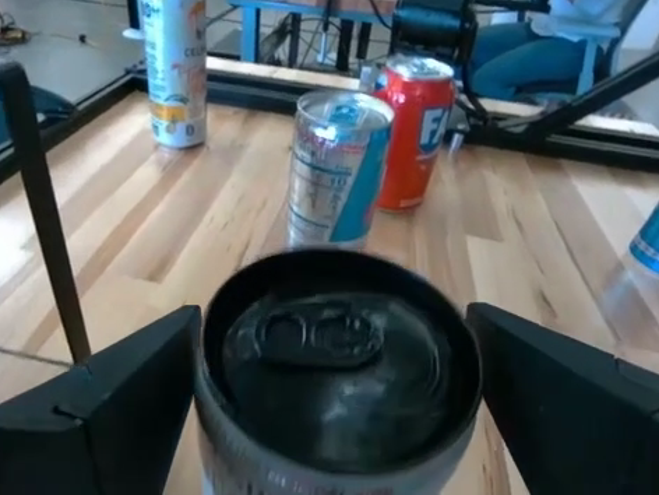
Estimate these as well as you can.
<question>Viewing this image upside down (turned, not mirrored), which side of the white can near (183, 39) is the red can near (419, 91) on, left or right?</question>
<answer>left</answer>
<question>Which of the white can near (183, 39) or the red can near (419, 91) would come nearer the other if slid leftward in the camera's view?</question>
<answer>the red can</answer>
